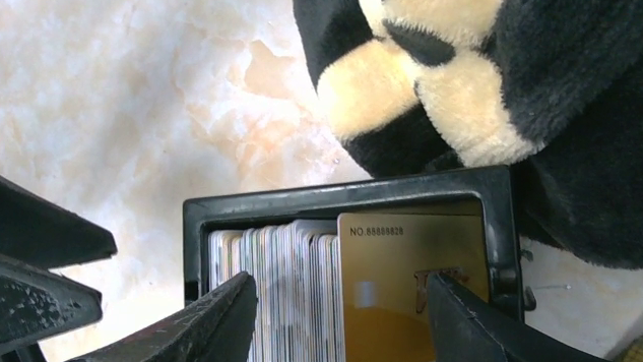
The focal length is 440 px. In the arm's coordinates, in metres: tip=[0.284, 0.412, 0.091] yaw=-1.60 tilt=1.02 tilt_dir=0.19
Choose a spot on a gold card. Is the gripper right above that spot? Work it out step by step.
Gold card: at (397, 247)
Going straight down, the gripper lands at: (343, 279)
Error right in the picture ≈ 0.018 m
Error up in the picture ≈ 0.012 m
Picture right, in the arm's axes = (cos(yaw), sin(yaw)) = (cos(-1.60), sin(-1.60)) = (-0.029, -1.000)
Picture up, in the arm's axes = (-sin(yaw), cos(yaw)) = (1.000, -0.029)
Move = error right * picture right + error up * picture up = 0.018 * (-0.029, -1.000) + 0.012 * (1.000, -0.029) = (0.011, -0.018) m
New position = tip + move = (0.284, 0.412) + (0.011, -0.018) = (0.295, 0.394) m
Length of the move = sqrt(0.011^2 + (-0.018)^2) = 0.021 m
Lined up (within 0.02 m)? 0.021 >= 0.02, so no
